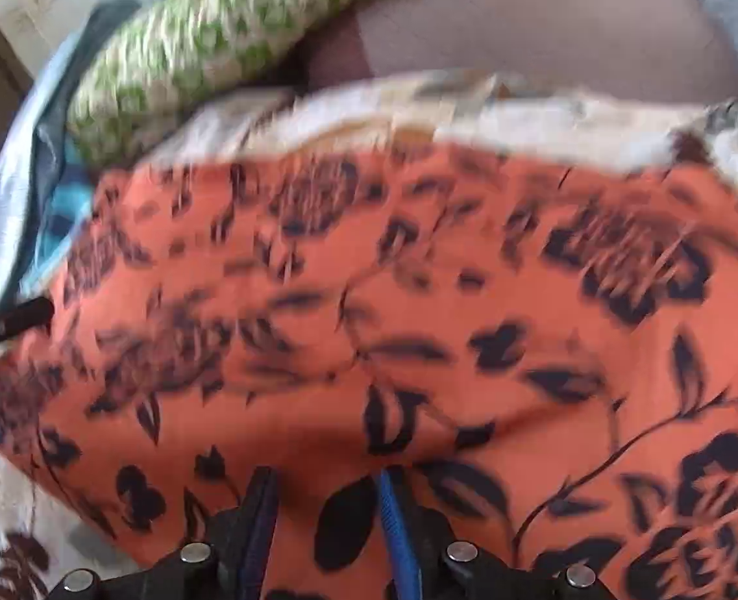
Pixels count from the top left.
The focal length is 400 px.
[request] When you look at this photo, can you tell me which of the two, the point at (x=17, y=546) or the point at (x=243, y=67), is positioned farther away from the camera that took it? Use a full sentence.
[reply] Between the point at (x=17, y=546) and the point at (x=243, y=67), the one lying at greater depth is the point at (x=243, y=67).
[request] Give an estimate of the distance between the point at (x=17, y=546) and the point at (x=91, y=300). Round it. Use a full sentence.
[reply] Measured point to point, the point at (x=17, y=546) and the point at (x=91, y=300) are 0.16 metres apart.
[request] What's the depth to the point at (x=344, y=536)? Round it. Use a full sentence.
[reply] From the lens, the point at (x=344, y=536) is about 0.11 metres away.
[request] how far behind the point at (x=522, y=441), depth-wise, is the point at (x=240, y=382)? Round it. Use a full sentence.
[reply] In this image, the point at (x=240, y=382) is behind the point at (x=522, y=441) by roughly 0.03 metres.
